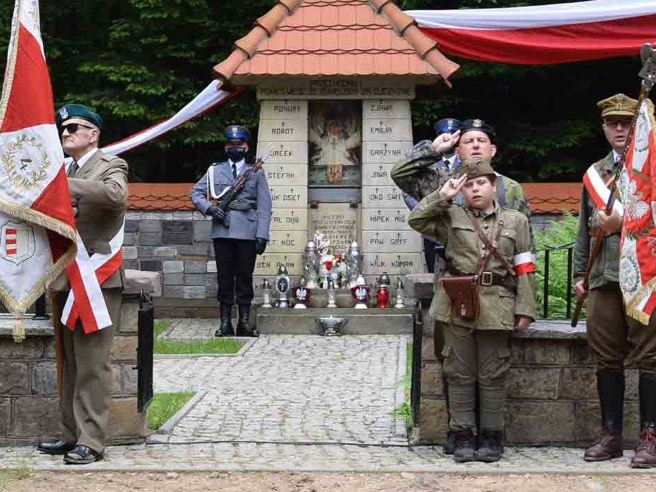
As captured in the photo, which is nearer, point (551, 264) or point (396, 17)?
point (551, 264)

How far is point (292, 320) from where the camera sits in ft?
46.9

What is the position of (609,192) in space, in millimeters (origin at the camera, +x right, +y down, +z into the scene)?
(1407, -266, 7336)

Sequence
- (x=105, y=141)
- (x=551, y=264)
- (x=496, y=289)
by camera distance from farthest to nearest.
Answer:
(x=105, y=141), (x=551, y=264), (x=496, y=289)

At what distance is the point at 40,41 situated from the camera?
22.9 ft

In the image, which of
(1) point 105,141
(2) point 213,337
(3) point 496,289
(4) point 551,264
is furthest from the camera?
(1) point 105,141

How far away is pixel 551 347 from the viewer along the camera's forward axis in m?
7.70

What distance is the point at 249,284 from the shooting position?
46.0 feet

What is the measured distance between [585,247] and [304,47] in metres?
7.83

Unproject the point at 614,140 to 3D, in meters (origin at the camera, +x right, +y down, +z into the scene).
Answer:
(1.46, -0.54, 7.49)

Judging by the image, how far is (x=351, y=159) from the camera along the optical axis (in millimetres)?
15451

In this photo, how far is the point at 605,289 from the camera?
731 centimetres

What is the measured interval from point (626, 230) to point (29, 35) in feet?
10.1

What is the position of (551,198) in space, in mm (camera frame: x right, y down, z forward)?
(2448, -522, 16035)

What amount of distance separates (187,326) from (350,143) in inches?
104

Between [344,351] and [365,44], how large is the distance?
13.0 feet

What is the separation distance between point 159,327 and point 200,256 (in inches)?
55.0

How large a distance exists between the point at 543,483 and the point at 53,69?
16856 millimetres

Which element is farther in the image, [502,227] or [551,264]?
[551,264]

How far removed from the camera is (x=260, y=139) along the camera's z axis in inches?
602

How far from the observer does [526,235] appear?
24.0ft

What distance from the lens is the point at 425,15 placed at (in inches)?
593

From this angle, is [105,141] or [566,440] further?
[105,141]
